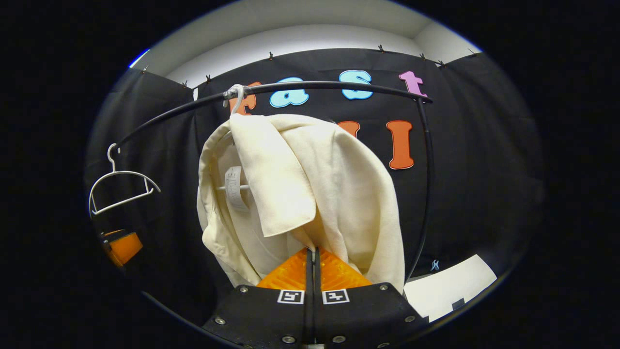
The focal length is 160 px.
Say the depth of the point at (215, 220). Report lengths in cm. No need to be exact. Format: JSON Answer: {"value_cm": 24}
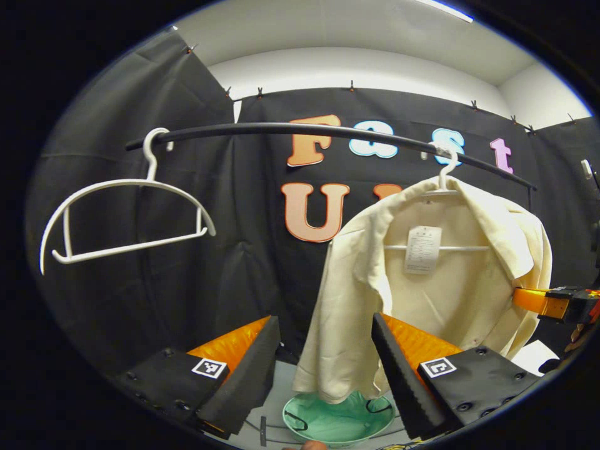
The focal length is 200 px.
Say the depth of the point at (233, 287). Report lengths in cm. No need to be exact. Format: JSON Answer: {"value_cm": 97}
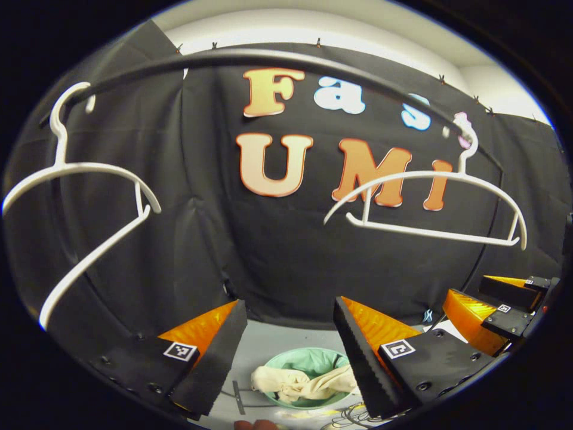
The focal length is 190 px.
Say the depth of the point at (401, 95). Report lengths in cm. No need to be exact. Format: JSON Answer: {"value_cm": 63}
